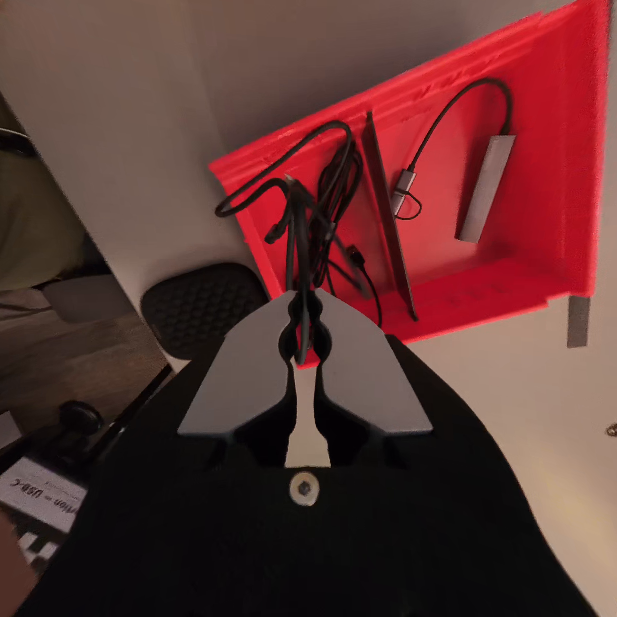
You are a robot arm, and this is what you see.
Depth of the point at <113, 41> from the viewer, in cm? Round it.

27 centimeters

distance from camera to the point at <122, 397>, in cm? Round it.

143 centimeters

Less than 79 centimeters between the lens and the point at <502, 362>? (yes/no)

yes

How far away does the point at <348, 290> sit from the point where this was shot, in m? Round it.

0.35 meters

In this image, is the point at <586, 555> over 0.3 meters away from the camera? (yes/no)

yes

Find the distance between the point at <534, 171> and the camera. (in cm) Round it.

24 centimeters

